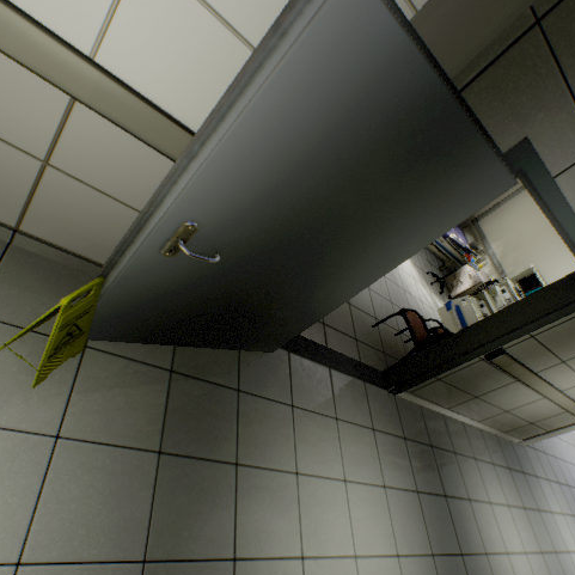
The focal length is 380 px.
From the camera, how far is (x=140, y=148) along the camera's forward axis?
1851 millimetres

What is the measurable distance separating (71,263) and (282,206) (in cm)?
144

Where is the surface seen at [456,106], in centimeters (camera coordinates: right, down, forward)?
(63, -66, 142)

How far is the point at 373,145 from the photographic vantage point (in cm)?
148

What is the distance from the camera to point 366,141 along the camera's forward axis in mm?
1458

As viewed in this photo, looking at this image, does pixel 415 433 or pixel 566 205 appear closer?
pixel 566 205

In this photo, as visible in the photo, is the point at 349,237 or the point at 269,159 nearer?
the point at 269,159

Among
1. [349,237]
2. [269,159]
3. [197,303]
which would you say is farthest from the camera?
[197,303]

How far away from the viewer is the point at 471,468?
4.27 metres

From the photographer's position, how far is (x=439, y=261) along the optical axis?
8.19 m

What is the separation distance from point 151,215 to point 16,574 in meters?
1.48

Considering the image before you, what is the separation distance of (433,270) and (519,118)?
5999mm

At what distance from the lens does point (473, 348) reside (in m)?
3.39

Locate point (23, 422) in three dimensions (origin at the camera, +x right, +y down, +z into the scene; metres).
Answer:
(-1.19, 0.62, 1.77)

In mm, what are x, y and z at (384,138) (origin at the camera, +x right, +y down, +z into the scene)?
(370, -559, 1465)

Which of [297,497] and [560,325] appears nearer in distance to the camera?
[297,497]

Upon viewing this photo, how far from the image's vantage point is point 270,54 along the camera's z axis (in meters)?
1.17

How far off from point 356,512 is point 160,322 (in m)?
2.02

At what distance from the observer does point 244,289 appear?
2.13 m

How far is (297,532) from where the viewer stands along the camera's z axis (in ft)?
7.65

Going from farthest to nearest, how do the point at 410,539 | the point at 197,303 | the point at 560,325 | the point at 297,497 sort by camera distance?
1. the point at 560,325
2. the point at 410,539
3. the point at 297,497
4. the point at 197,303

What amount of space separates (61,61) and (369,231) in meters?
1.43

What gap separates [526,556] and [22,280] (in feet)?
18.2
